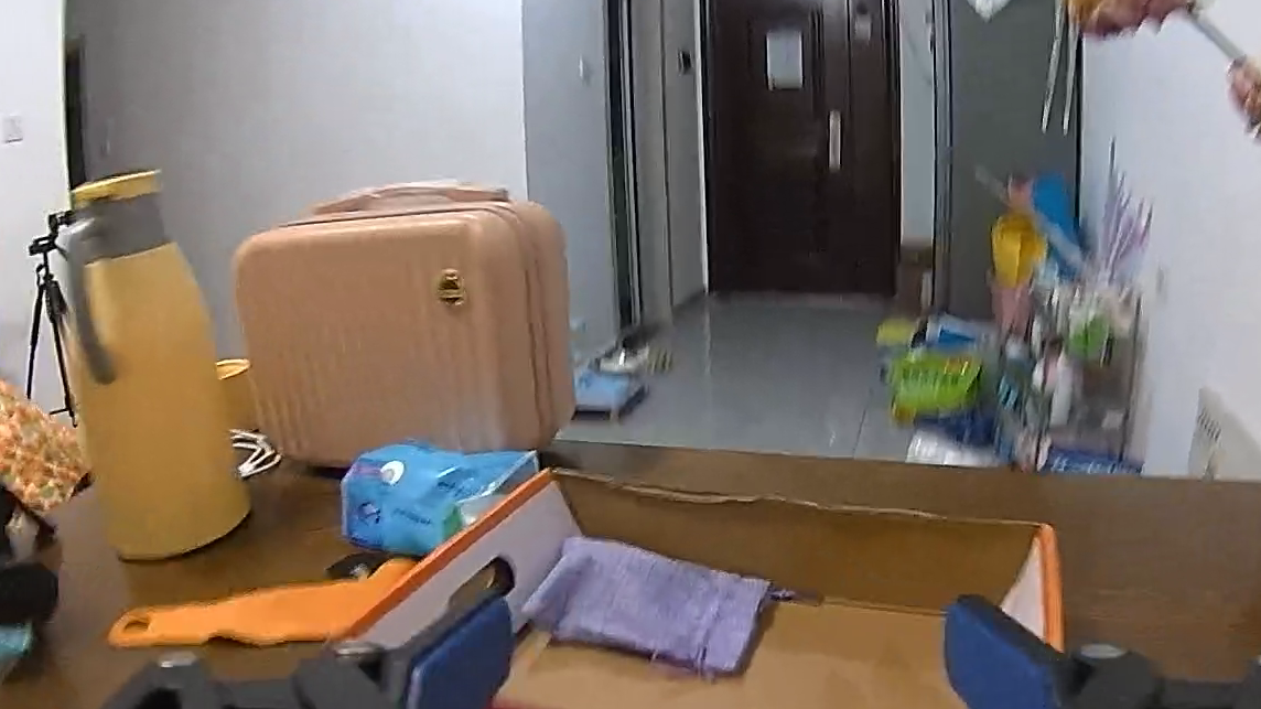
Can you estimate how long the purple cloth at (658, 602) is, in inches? approximately 5.1 in
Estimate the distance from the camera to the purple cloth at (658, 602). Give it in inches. approximately 18.6 in
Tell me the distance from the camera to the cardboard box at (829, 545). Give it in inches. approximately 19.7 in
